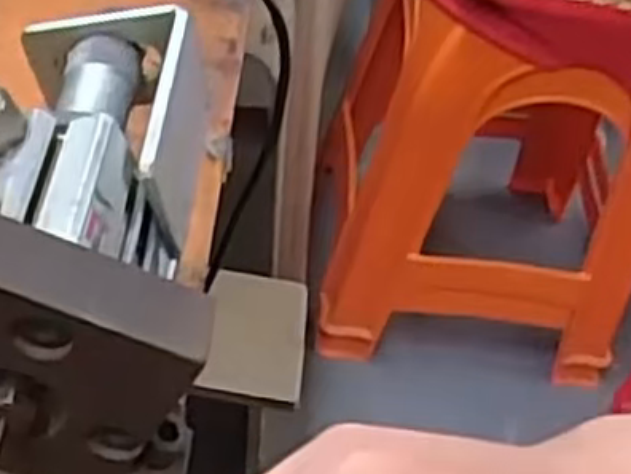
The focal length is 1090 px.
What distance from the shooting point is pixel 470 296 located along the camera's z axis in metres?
1.224

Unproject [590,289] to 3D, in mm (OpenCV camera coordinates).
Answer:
(298, 57, 1241)

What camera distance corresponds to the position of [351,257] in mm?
1191

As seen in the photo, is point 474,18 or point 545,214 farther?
point 545,214

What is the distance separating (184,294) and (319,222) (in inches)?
49.12

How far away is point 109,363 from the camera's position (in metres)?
0.237

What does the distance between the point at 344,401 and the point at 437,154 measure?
1.025 feet

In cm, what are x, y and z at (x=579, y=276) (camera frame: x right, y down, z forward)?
(28.5, 4.3, 123.4)

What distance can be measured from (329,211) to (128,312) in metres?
1.274

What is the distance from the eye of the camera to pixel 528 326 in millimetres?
1331

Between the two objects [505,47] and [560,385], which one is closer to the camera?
[505,47]

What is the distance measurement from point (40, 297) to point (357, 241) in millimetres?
960

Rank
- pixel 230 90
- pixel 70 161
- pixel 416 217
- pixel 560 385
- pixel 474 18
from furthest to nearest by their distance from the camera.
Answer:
pixel 560 385 > pixel 416 217 > pixel 474 18 > pixel 230 90 > pixel 70 161

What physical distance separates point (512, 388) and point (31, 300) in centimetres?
113.6

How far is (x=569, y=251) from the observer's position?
152.4 cm

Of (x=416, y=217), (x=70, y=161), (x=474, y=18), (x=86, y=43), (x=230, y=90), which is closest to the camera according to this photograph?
(x=70, y=161)

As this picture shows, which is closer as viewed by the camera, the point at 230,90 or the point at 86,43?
the point at 86,43

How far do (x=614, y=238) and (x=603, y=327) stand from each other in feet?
0.407

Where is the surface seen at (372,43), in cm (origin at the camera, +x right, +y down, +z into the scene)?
(6.8, -23.5, 133.6)

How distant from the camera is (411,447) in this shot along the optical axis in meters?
0.219

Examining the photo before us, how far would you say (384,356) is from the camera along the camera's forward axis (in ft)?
4.232

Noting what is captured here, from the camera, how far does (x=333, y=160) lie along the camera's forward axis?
1.486m

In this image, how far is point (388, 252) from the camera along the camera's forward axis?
1.173m
